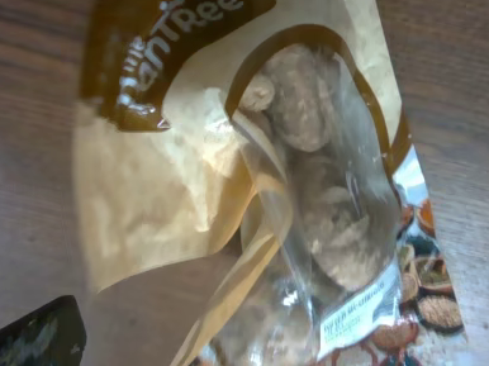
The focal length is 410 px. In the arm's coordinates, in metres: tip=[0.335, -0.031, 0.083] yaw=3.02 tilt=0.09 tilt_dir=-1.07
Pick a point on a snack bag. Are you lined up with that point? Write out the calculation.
Snack bag: pixel (293, 181)
Going straight down, the gripper lands at: (307, 229)
Gap right in the picture ≈ -0.005 m
Gap up in the picture ≈ 0.015 m
Picture right, in the arm's axes = (cos(yaw), sin(yaw)) = (cos(3.02), sin(3.02)) = (-0.993, 0.121)
Picture up, in the arm's axes = (-sin(yaw), cos(yaw)) = (-0.121, -0.993)
Move = gap right * picture right + gap up * picture up = -0.005 * (-0.993, 0.121) + 0.015 * (-0.121, -0.993) = (0.003, -0.015) m
Target = tip + move = (0.335, -0.031) + (0.003, -0.015) = (0.338, -0.046) m
Distance to move = sqrt(0.003^2 + (-0.015)^2) = 0.015 m
Lined up (within 0.02 m)? 0.015 < 0.02, so yes
